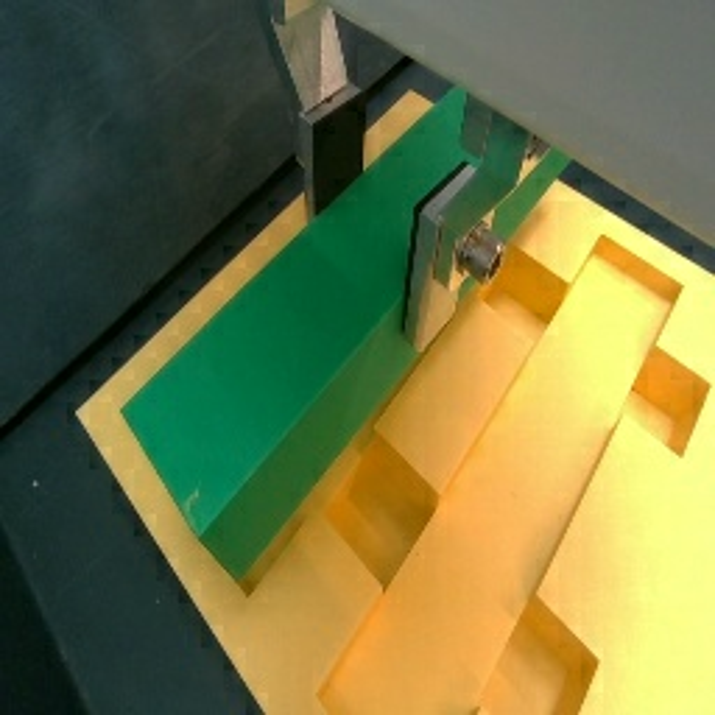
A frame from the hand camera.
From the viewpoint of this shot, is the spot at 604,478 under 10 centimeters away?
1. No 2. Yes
1

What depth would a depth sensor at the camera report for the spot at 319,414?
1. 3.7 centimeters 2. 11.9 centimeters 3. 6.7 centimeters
2

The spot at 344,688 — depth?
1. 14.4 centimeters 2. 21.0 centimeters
1

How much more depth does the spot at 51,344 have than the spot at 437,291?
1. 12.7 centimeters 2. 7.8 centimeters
1

